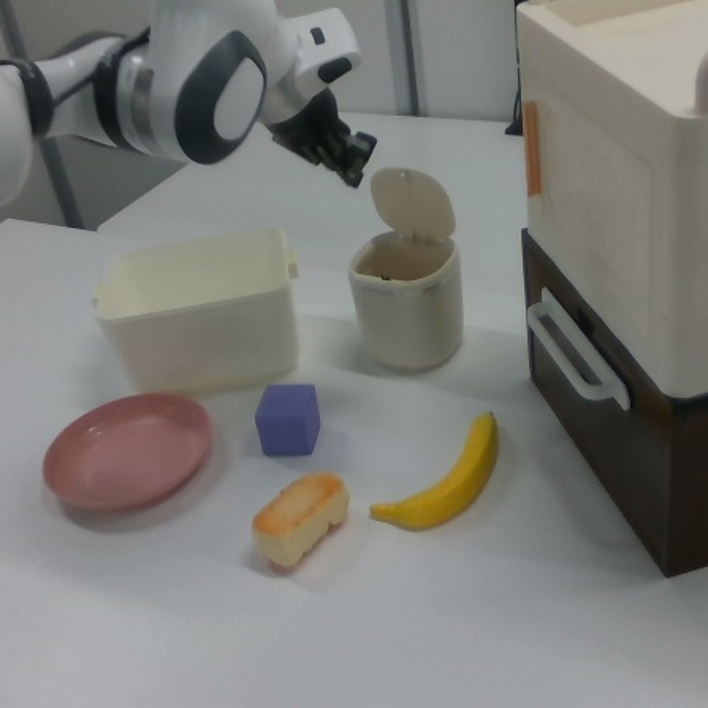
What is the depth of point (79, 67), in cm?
82.0
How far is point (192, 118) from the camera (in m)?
0.783
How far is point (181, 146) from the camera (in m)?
0.796
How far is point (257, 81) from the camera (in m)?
0.820
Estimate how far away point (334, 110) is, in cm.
96.0
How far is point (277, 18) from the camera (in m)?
0.851
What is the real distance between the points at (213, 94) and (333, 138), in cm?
21.1
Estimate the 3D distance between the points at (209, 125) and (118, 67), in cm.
9.9
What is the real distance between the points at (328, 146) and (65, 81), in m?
0.283
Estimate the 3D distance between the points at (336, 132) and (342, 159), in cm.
6.2
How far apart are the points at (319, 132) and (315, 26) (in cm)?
10.3
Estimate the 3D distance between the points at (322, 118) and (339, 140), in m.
0.038
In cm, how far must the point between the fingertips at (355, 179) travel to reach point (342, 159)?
6.3
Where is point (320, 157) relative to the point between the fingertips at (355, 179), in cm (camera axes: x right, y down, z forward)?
-3.6, -1.4, -6.0
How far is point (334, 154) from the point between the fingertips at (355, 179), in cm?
8.1
